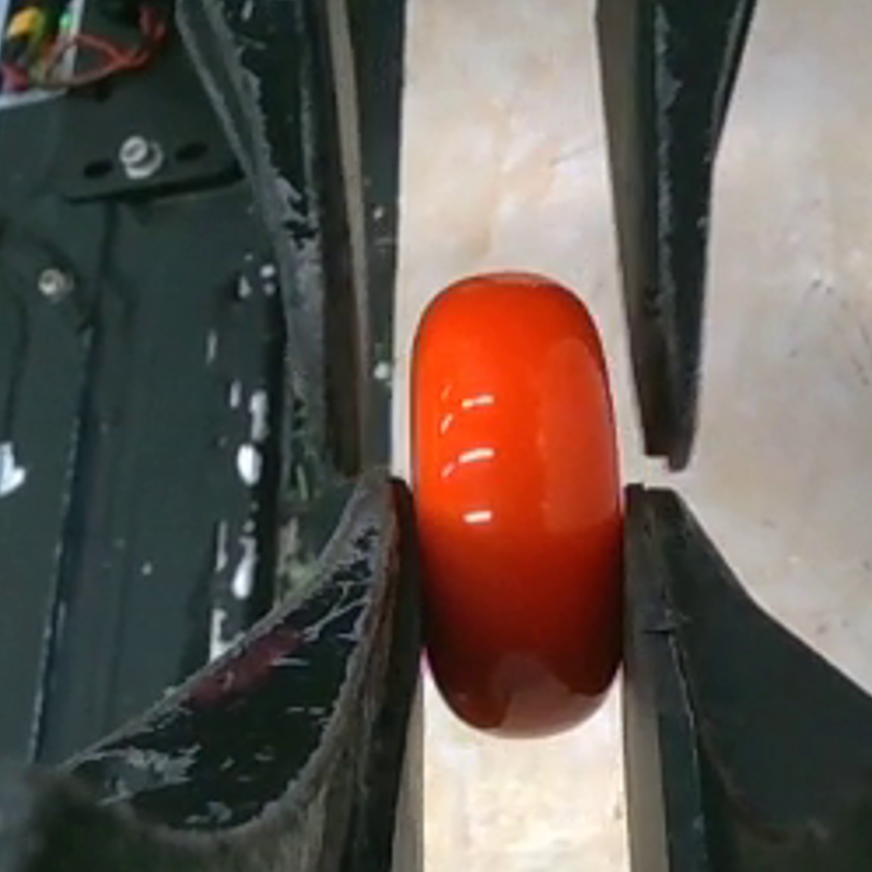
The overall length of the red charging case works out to 0.045 m.
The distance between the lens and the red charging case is 0.125 m.
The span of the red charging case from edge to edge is 0.020 m.
